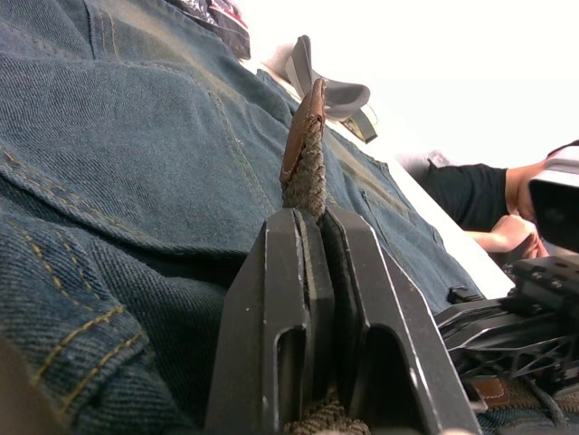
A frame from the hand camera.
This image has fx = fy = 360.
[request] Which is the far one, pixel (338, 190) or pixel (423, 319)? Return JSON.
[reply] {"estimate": "pixel (338, 190)"}
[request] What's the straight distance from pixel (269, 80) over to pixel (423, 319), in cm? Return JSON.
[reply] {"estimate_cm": 46.2}
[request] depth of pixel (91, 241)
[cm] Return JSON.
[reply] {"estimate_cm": 9.4}
